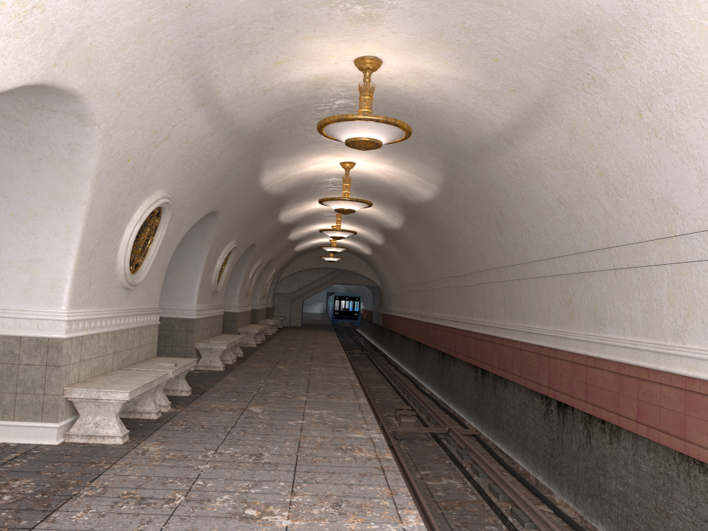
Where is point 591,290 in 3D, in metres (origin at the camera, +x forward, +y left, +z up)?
(7.19, -2.78, -0.29)

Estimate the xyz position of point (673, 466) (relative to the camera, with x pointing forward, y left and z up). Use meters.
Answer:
(5.66, -2.94, -1.85)

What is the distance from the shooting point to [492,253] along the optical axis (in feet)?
35.0

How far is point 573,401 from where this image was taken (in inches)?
302

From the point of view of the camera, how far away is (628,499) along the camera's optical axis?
6406 millimetres

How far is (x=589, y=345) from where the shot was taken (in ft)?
23.9

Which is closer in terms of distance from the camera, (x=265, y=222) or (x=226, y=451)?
(x=226, y=451)

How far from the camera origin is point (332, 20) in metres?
5.51

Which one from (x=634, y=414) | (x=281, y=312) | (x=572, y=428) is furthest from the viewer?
(x=281, y=312)

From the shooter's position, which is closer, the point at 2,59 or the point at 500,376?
the point at 2,59

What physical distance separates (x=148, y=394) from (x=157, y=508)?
3.10m

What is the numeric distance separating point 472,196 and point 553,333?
8.67ft

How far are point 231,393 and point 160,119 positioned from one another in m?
4.65

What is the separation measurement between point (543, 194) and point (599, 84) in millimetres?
2533

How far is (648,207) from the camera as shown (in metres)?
5.57

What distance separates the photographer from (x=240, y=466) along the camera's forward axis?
17.2 feet

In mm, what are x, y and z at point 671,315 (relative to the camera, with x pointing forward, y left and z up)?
(5590, -2896, -457)

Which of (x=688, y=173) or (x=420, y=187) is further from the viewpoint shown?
(x=420, y=187)

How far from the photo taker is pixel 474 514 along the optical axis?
25.5 feet

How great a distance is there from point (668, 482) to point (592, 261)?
2464 millimetres

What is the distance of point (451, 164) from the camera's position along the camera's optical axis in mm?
9281

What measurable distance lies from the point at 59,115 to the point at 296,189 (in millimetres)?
8409

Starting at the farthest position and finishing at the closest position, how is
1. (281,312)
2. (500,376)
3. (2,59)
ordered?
(281,312), (500,376), (2,59)
